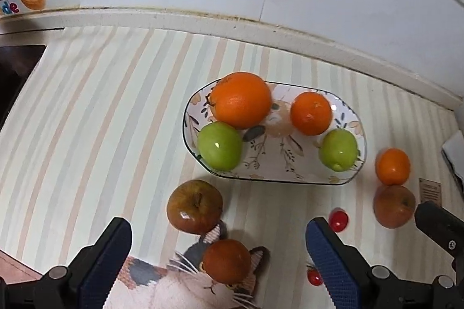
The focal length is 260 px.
<question>Is the larger dark brown apple at (195, 202)'s width under 140 mm? Answer yes or no.</question>
<answer>yes</answer>
